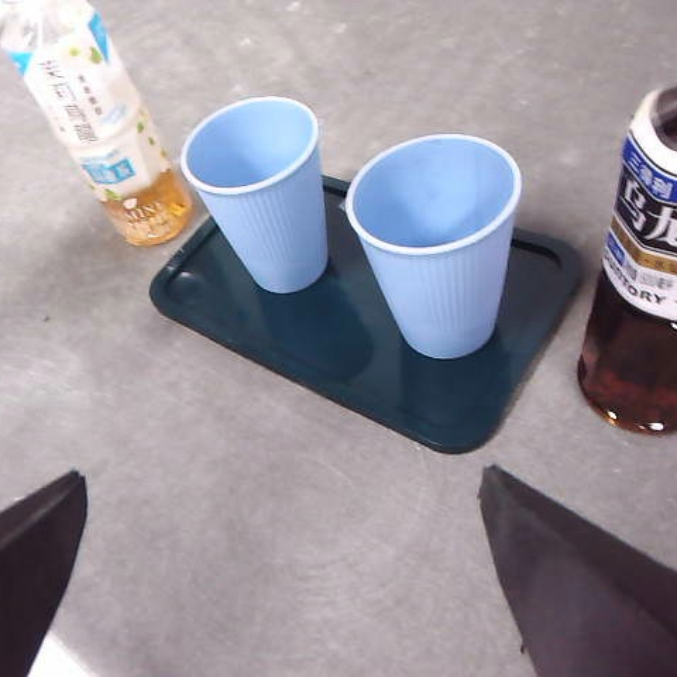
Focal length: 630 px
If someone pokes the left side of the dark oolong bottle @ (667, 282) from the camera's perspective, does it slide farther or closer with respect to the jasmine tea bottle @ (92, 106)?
farther
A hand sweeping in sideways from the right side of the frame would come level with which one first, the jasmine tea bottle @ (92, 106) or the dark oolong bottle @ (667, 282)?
the dark oolong bottle
